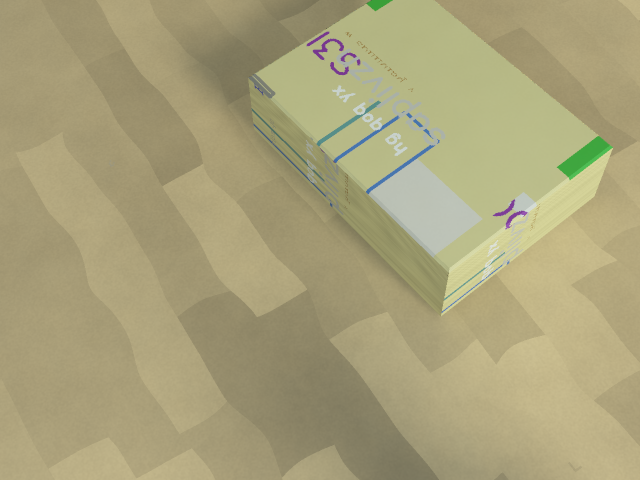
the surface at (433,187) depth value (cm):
29.3
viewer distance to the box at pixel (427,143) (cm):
30.1
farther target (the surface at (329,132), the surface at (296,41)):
surface at (296,41)
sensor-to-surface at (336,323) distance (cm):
30.2
